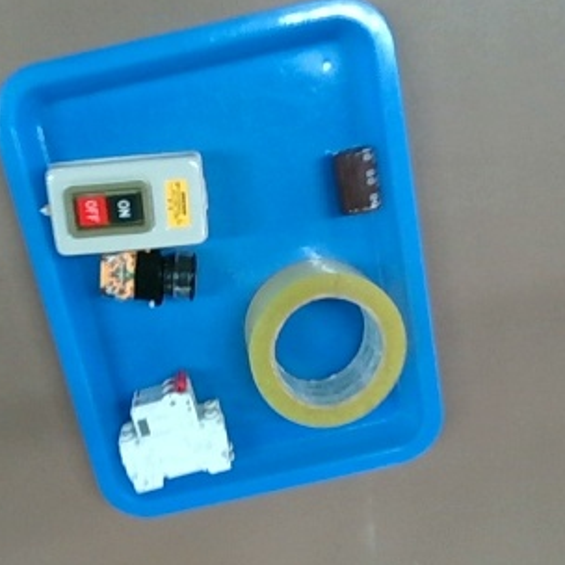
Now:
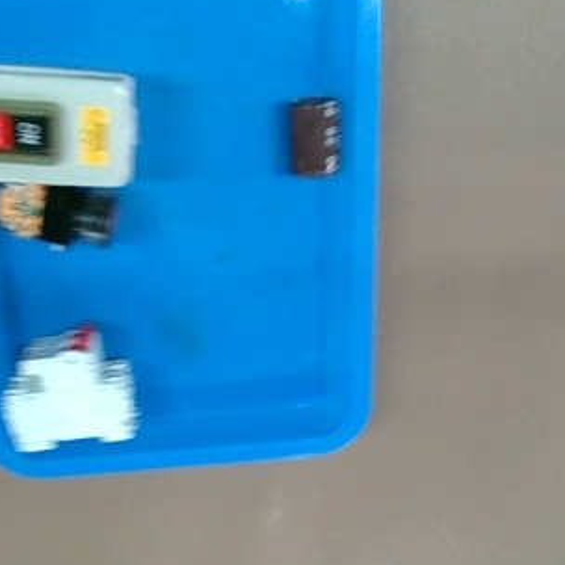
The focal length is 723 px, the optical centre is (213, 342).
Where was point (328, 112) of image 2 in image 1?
[365, 157]
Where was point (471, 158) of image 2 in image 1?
[493, 179]
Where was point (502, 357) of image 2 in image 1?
[555, 352]
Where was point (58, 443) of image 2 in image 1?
[168, 480]
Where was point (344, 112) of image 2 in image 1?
[379, 156]
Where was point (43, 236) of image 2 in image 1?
[140, 297]
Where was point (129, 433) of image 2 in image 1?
[227, 464]
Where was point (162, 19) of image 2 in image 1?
[217, 105]
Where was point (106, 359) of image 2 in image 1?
[200, 401]
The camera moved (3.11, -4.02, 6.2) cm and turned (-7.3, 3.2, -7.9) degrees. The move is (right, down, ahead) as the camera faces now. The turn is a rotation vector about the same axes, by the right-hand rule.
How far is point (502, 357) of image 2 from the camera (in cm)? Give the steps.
Match in image 1: (555, 352)
Lens distortion: small
With the camera's turn undone = (555, 352) rotated by (7.3, -3.2, 7.9) degrees = (509, 304)
Disparity in y = 304 - 357 = -53 px
Pixels from centre = 304 - 342 = -38 px
Depth = (focal length * move down - pixels from centre * move ahead) / disparity = (723 * (-4.02) - (-38) * 6.2) / (-53) = (-2906.46 - (-235.6)) / (-53) = -2670.86 / (-53) = 50.4 cm
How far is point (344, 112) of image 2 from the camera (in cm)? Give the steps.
Match in image 1: (379, 156)
Lens distortion: small
With the camera's turn undone = (379, 156) rotated by (7.3, -3.2, 7.9) degrees = (374, 80)
Disparity in y = 80 - 112 = -32 px
Pixels from centre = 80 - 342 = -262 px
Depth = (focal length * move down - pixels from centre * move ahead) / disparity = (723 * (-4.02) - (-262) * 6.2) / (-32) = (-2906.46 - (-1624.4)) / (-32) = -1282.06 / (-32) = 40.1 cm
